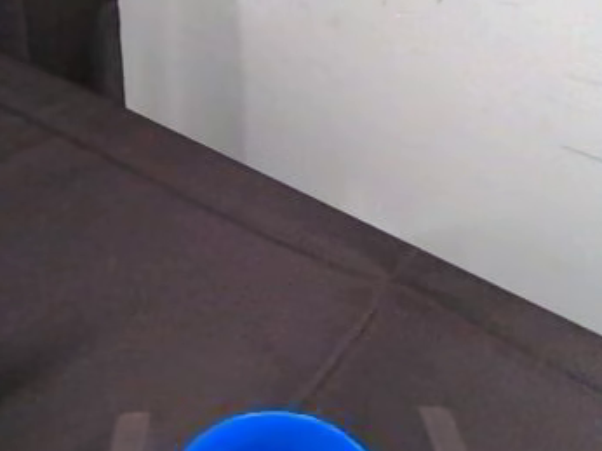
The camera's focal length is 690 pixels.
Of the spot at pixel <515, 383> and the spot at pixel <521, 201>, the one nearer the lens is the spot at pixel <515, 383>.
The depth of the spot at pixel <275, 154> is 835 mm.
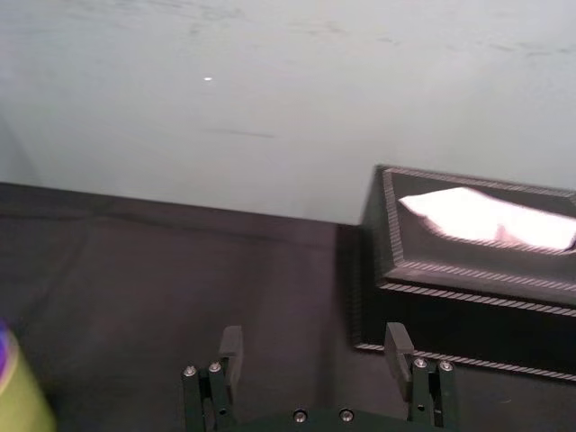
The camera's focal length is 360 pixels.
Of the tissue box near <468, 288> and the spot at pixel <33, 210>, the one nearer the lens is the tissue box near <468, 288>.
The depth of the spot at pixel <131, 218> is 370 mm.
